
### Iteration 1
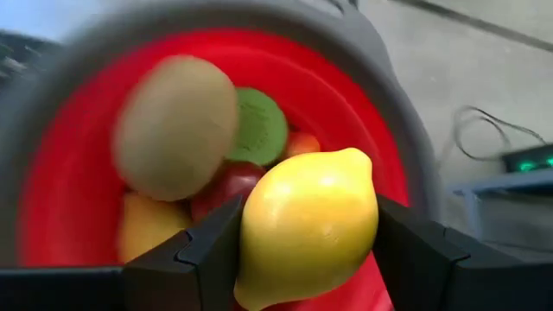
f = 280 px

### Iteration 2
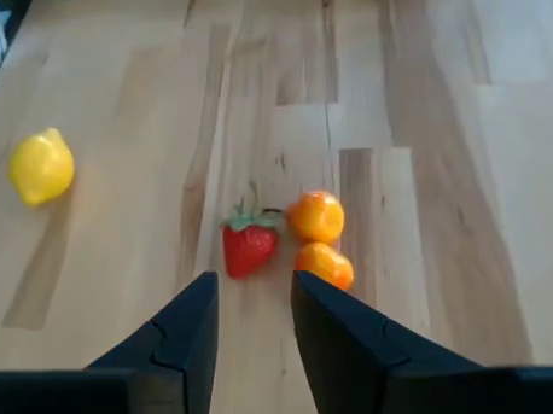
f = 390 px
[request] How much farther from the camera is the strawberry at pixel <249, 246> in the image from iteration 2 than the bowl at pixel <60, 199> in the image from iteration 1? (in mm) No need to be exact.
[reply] 96 millimeters
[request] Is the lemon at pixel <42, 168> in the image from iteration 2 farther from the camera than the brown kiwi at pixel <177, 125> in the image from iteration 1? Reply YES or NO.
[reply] YES
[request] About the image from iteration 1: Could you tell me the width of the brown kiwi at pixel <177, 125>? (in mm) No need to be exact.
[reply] 54 millimeters
